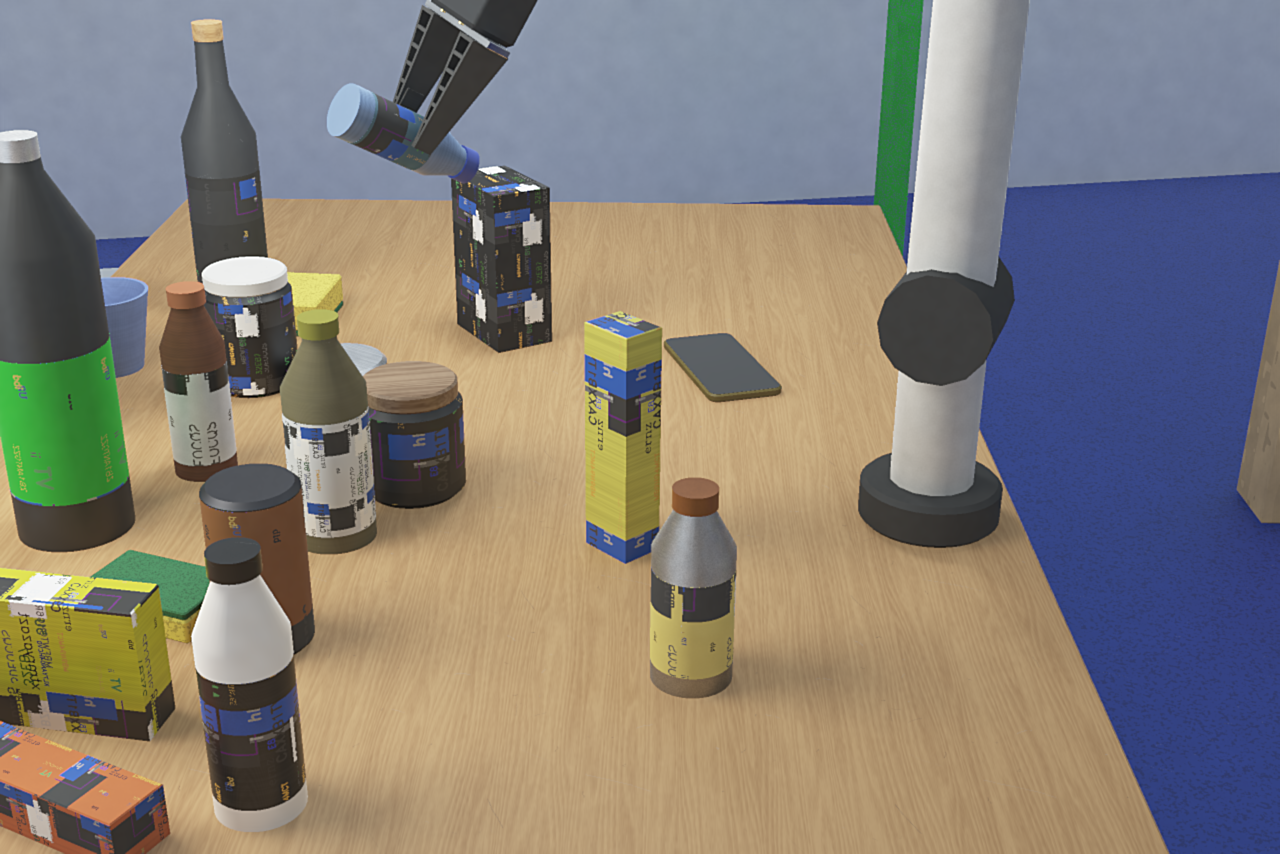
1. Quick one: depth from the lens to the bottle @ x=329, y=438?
~45.0 inches
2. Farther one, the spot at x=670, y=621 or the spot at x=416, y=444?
the spot at x=416, y=444
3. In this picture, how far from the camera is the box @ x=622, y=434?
~44.5 inches
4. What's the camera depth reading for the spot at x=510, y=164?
~190.6 inches
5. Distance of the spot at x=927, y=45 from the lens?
~196.2 inches
